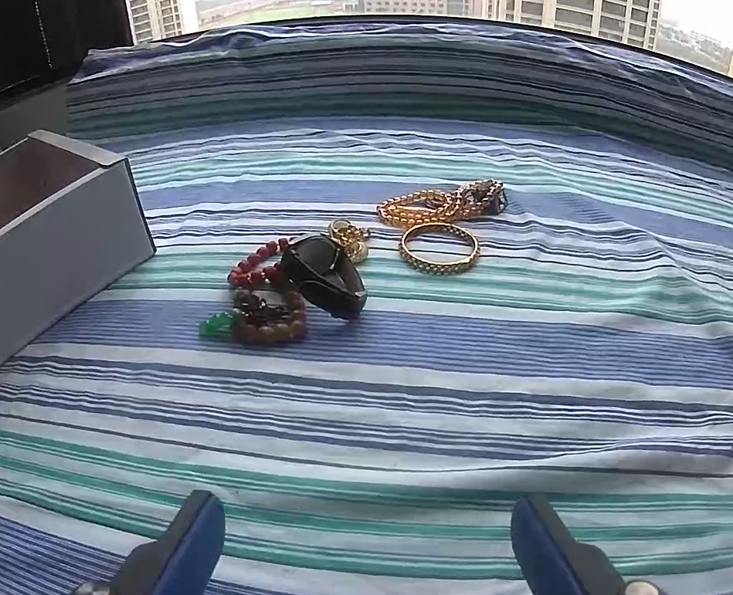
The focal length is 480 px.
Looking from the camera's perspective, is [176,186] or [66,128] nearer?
[176,186]

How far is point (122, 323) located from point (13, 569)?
20.7 cm

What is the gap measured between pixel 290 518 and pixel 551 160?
50.5 centimetres

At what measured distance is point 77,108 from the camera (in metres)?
0.69

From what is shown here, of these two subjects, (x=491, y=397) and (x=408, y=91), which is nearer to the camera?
(x=491, y=397)

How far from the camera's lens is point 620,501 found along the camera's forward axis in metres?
0.22

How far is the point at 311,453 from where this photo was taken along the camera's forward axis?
0.830 ft

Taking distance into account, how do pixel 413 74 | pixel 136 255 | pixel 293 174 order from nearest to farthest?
pixel 136 255 < pixel 293 174 < pixel 413 74

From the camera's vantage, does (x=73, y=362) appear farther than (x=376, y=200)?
No

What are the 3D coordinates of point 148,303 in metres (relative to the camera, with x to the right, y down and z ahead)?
(-0.177, 0.001, 0.360)

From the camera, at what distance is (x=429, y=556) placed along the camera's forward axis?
205 mm

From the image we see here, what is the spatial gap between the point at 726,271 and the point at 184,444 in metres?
0.50

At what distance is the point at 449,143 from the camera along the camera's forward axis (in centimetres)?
57.4

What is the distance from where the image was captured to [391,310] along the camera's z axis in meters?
0.34

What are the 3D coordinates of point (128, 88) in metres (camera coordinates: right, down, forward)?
(-0.393, -0.366, 0.675)

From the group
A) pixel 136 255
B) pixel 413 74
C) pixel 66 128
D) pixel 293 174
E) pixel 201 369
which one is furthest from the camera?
pixel 66 128

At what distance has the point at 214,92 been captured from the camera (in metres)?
0.67

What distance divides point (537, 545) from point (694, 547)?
7.54 inches

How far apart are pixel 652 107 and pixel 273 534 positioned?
2.428 feet

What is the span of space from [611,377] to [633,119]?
1.703ft

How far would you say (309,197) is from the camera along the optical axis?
47.5cm

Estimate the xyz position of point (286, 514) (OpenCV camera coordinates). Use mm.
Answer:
(-42, 111, 224)

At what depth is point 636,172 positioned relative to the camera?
1.745 feet
